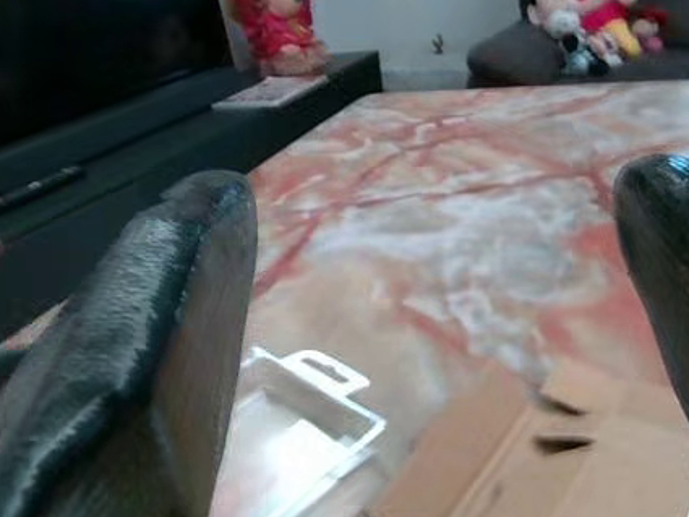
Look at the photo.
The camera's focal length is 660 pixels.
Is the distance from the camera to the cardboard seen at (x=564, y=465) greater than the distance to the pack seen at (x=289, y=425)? No.
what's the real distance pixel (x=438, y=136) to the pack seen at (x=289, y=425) The distance is about 448 mm.
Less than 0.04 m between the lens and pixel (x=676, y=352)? No.
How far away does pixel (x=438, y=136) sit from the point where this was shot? The camera is 700 mm from pixel (x=438, y=136).
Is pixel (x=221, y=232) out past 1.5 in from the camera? Yes.
